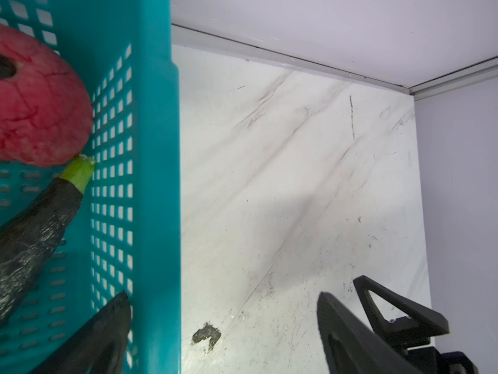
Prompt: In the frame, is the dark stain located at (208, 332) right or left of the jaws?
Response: left

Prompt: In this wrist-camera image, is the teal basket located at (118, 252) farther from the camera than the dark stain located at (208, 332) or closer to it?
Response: closer

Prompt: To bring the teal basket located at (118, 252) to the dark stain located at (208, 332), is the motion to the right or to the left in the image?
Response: right

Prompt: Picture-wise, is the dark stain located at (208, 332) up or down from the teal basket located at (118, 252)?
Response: down

